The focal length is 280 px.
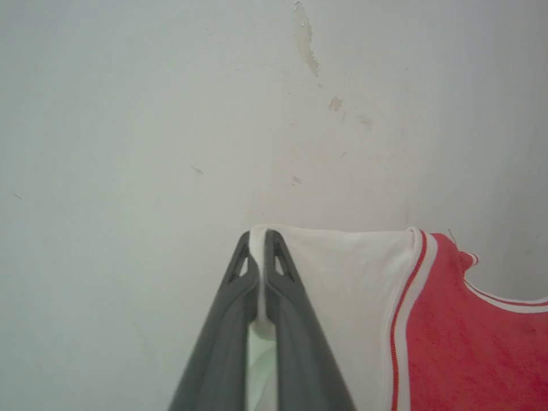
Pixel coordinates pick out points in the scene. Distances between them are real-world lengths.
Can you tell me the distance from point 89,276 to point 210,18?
0.321m

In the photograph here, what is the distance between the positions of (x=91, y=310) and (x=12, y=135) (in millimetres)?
221

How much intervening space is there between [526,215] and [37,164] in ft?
2.327

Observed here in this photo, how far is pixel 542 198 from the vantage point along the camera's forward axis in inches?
18.35

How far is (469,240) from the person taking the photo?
0.459 metres

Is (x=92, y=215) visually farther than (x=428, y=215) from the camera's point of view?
No

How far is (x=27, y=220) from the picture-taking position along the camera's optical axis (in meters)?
0.292

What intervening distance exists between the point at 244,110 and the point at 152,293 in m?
0.257

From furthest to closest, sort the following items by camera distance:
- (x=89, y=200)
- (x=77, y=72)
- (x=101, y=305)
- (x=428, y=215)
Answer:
1. (x=428, y=215)
2. (x=101, y=305)
3. (x=89, y=200)
4. (x=77, y=72)

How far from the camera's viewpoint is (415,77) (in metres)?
0.344

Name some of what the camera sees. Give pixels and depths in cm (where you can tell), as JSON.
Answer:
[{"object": "garment", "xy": [506, 342]}, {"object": "pale wall", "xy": [77, 142], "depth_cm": 28.2}]

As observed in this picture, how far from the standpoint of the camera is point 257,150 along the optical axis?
328 mm

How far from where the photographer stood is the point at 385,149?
366mm

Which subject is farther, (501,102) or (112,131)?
(501,102)

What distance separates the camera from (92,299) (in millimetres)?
340

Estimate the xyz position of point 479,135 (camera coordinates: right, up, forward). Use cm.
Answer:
(29.1, 10.0, 39.4)

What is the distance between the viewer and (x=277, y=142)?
1.083 ft

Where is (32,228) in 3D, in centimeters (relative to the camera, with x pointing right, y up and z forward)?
(-26.7, -2.5, 29.6)
